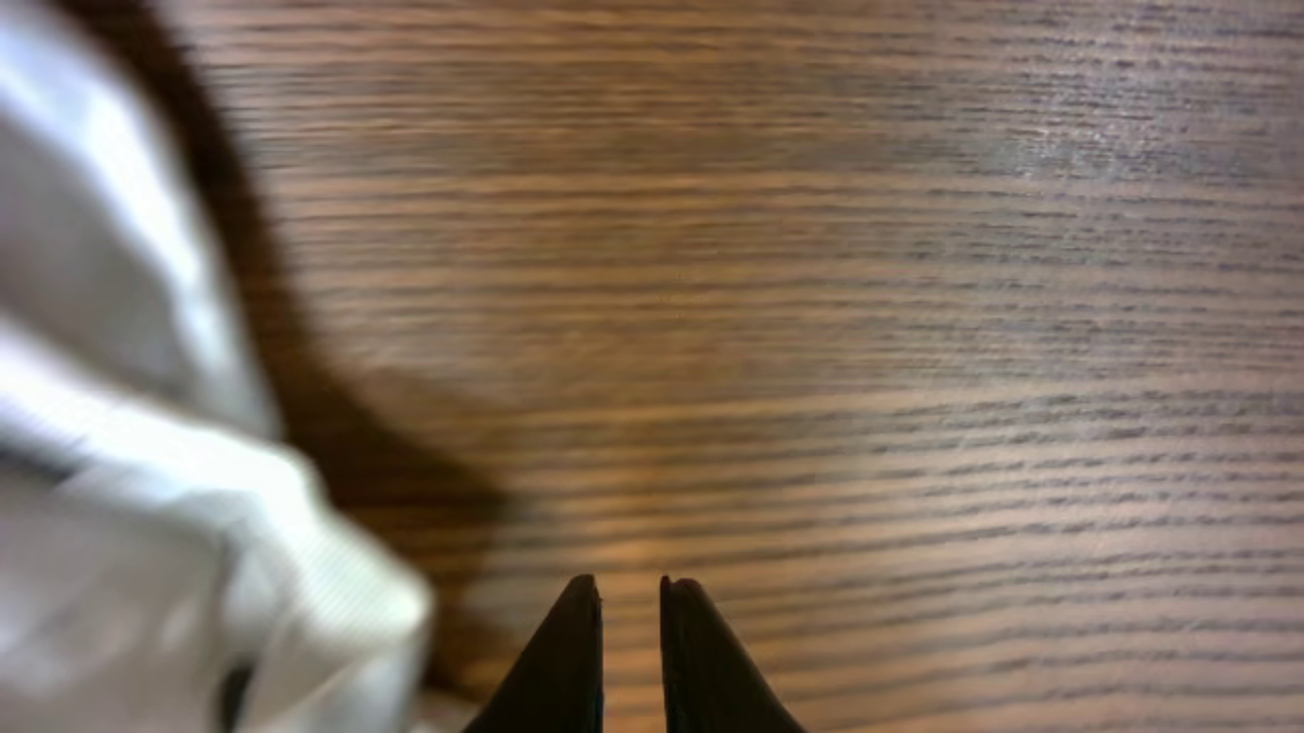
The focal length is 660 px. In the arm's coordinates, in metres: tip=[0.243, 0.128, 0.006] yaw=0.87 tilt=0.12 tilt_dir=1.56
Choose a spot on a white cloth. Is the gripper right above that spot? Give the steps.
White cloth: at (188, 571)
Spot straight below the gripper: (635, 530)
Offset right in the picture ≈ -0.072 m
Offset up in the picture ≈ -0.002 m
Picture right, in the arm's axes = (cos(yaw), sin(yaw)) = (cos(0.87), sin(0.87)) = (0.645, 0.764)
Picture up, in the arm's axes = (-sin(yaw), cos(yaw)) = (-0.764, 0.645)
Move = offset right × picture right + offset up × picture up = -0.072 × (0.645, 0.764) + (-0.002) × (-0.764, 0.645) = (-0.045, -0.056) m
New position = tip + move = (0.243, 0.128) + (-0.045, -0.056) = (0.198, 0.072) m
Distance to move = √((-0.045)² + (-0.056)²) = 0.072 m
Lined up (within 0.02 m)? 0.072 ≥ 0.02, so no
